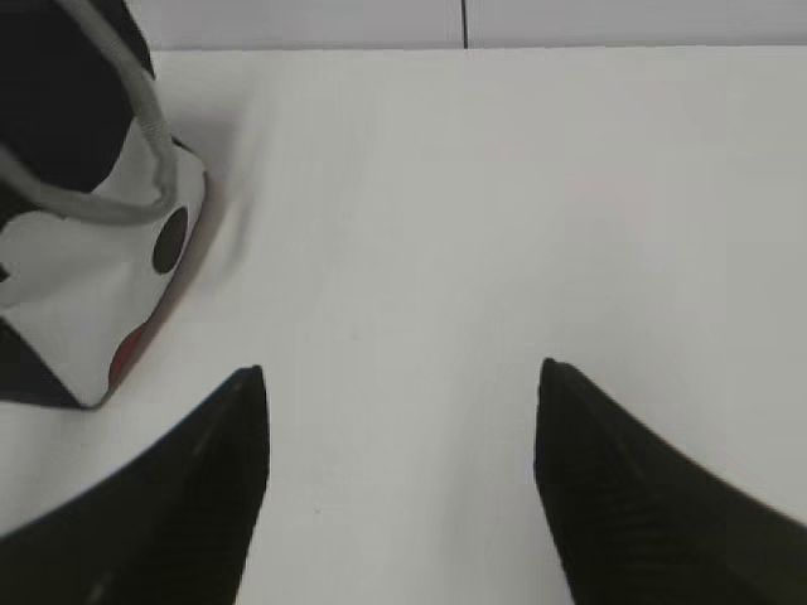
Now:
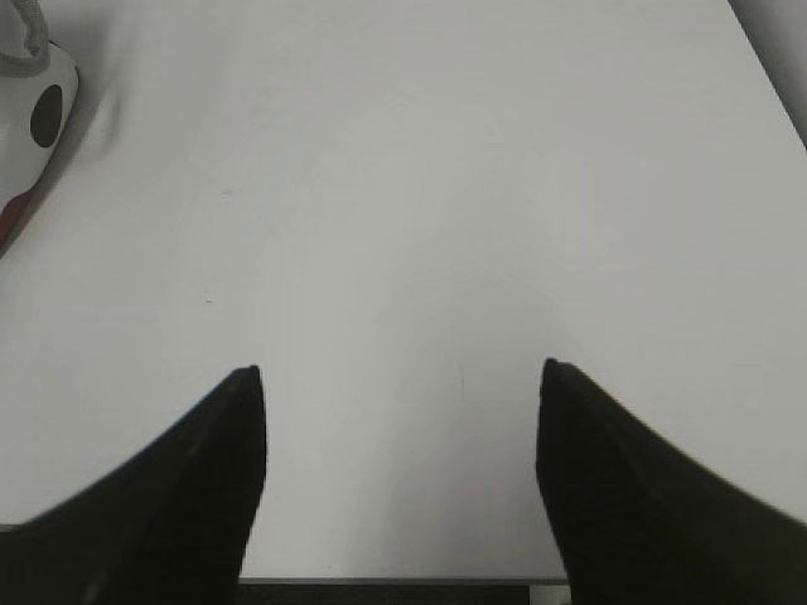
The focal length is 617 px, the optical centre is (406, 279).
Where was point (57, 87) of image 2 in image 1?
[182, 209]
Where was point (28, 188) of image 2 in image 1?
[143, 321]
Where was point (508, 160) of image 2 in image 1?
[683, 332]
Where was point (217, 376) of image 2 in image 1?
[322, 595]
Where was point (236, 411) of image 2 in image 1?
on the gripper
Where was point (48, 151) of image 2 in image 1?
[168, 277]
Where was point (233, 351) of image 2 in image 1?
[343, 562]
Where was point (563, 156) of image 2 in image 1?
[755, 334]
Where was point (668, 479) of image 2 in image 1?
on the gripper
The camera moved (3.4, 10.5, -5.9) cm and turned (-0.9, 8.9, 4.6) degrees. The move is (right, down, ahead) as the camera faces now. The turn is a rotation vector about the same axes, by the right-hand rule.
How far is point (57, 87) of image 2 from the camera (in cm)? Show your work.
Same point in image 1: (182, 209)
Lens distortion: small
With the camera's turn undone = (182, 209) rotated by (0.9, -8.9, -4.6) degrees = (60, 217)
Disparity in y = 217 - 87 = 130 px
Pixels from centre = 217 - 279 = -62 px
Depth = (focal length × move down - pixels from centre × move ahead) / disparity = (617 × 10.5 - (-62) × (-5.9)) / 130 = (6478.5 - 365.8) / 130 = 6112.7 / 130 = 47.0 cm
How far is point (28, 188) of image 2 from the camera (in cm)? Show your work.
Same point in image 1: (143, 321)
Lens distortion: small
With the camera's turn undone = (143, 321) rotated by (0.9, -8.9, -4.6) degrees = (26, 341)
Disparity in y = 341 - 188 = 153 px
Pixels from centre = 341 - 279 = 62 px
Depth = (focal length × move down - pixels from centre × move ahead) / disparity = (617 × 10.5 - 62 × (-5.9)) / 153 = (6478.5 - (-365.8)) / 153 = 6844.3 / 153 = 44.7 cm
